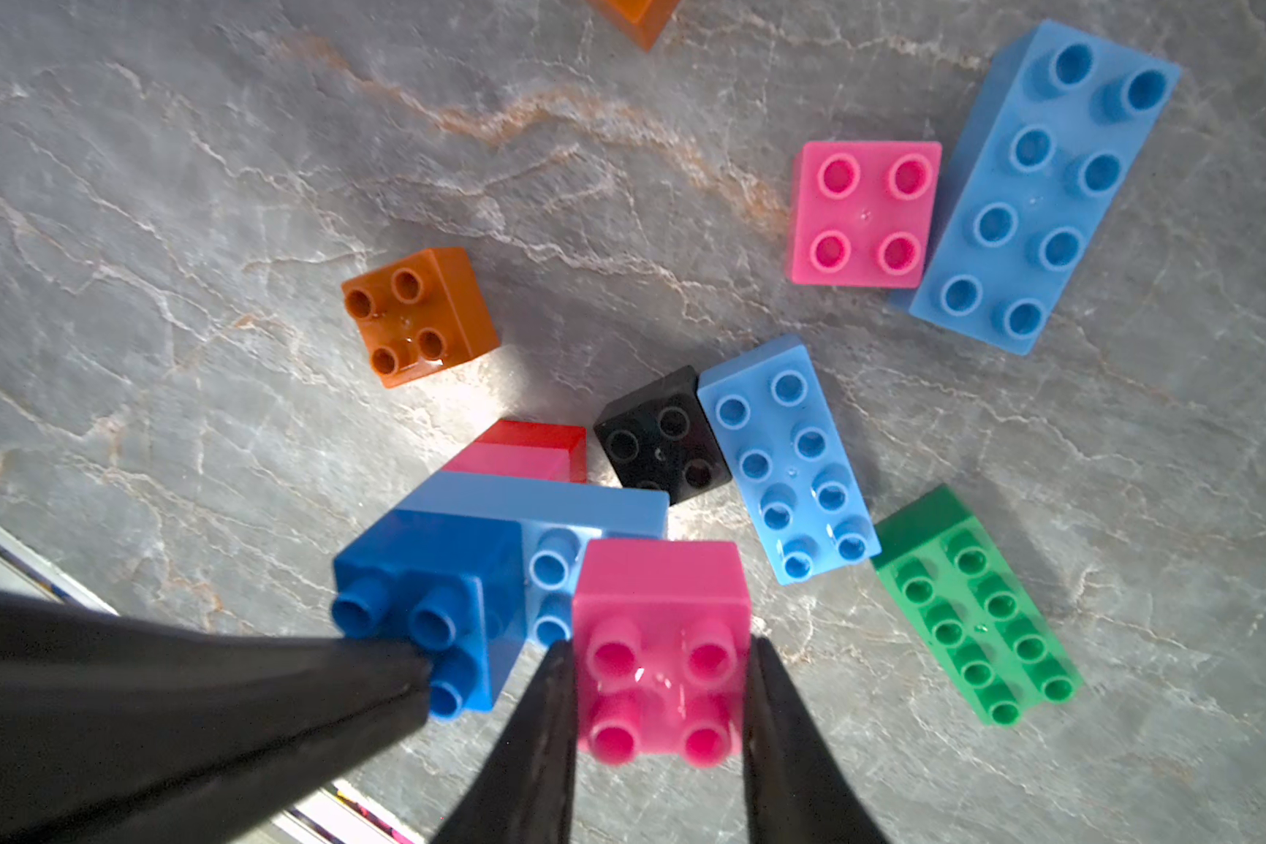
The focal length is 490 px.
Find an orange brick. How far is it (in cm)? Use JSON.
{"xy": [417, 306], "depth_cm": 14.1}
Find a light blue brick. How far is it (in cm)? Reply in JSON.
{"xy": [1074, 96], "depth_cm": 10.9}
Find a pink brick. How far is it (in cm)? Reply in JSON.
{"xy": [660, 595], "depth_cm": 8.5}
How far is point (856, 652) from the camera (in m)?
0.176
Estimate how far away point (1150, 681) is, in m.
0.164
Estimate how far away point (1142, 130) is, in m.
0.109
